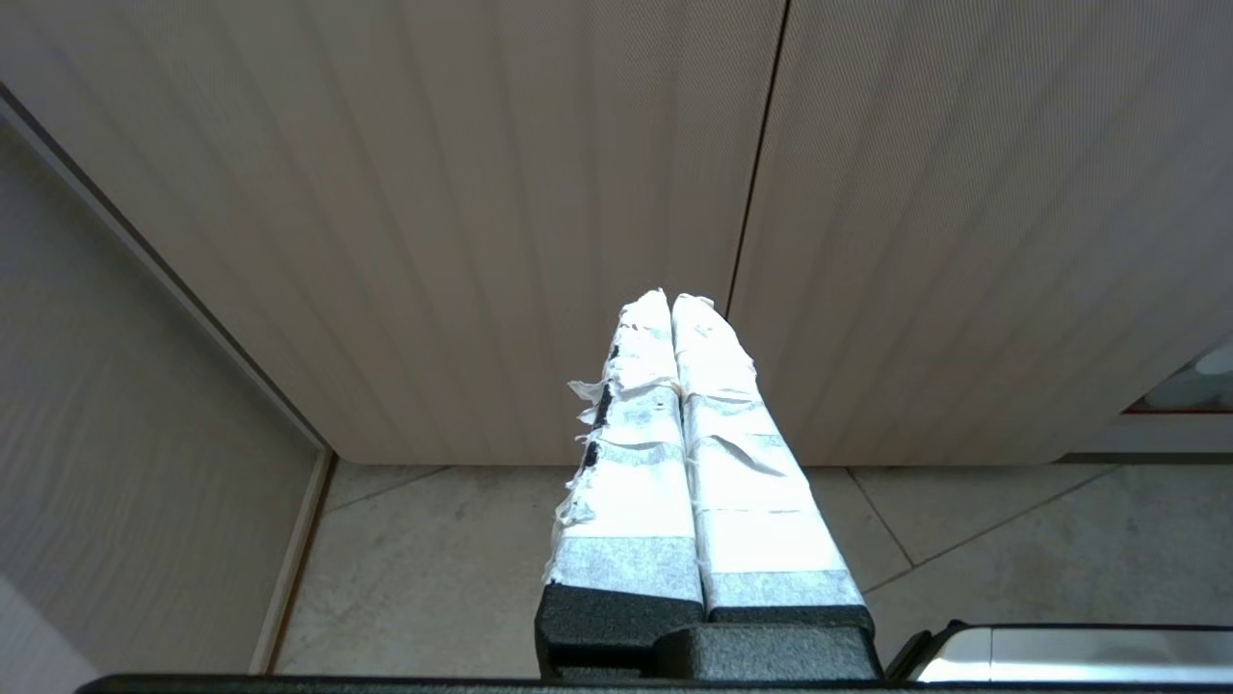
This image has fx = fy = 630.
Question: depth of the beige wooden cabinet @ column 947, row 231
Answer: Approx. 41.9 cm

